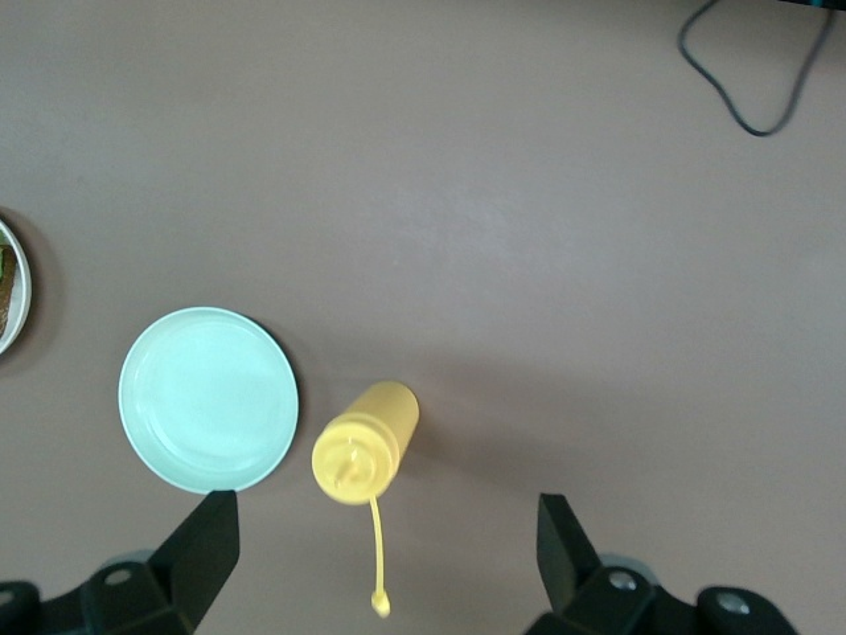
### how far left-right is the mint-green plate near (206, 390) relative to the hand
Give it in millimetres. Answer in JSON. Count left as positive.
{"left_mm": 223}

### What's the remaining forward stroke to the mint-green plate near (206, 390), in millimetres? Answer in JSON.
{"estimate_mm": 385}

